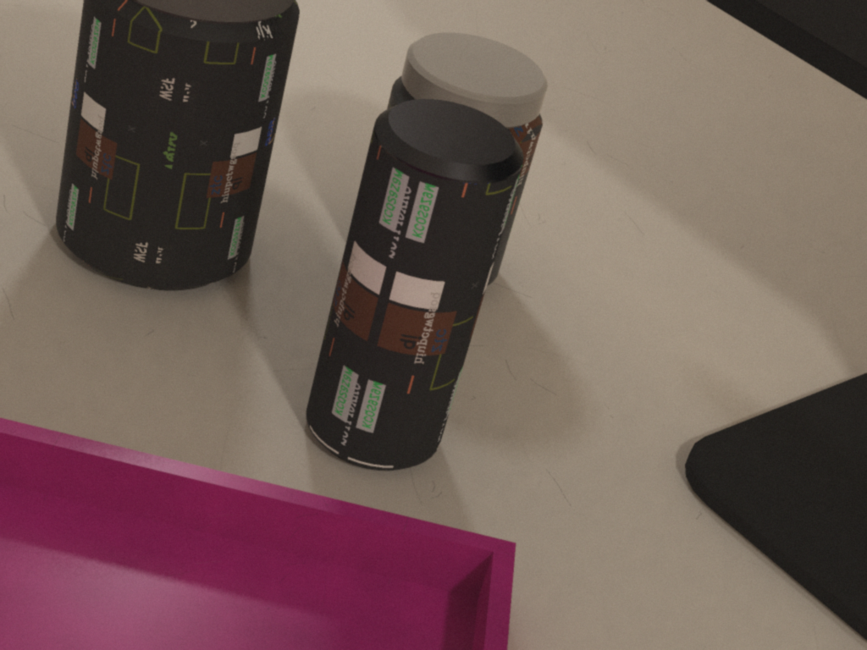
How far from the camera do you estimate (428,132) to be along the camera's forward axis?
23.00 inches

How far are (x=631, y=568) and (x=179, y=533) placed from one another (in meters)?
0.167

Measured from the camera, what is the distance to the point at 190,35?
2.097 feet

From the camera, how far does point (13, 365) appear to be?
2.117 ft

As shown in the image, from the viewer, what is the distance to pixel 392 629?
57.1cm

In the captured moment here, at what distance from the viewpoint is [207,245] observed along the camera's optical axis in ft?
2.287

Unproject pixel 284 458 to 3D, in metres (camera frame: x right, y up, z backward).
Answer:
(-0.056, -0.050, -0.637)

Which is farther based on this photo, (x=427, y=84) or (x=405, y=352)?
(x=427, y=84)

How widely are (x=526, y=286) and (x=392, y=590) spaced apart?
0.745 ft

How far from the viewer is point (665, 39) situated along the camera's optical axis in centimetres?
105.9

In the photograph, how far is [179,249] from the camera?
0.692 meters

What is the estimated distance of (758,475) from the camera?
0.680 meters

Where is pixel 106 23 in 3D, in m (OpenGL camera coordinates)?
(-0.124, 0.114, -0.648)

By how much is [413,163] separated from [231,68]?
0.378ft

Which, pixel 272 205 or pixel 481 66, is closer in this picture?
pixel 481 66

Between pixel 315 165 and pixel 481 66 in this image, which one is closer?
pixel 481 66

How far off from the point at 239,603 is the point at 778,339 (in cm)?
32.9
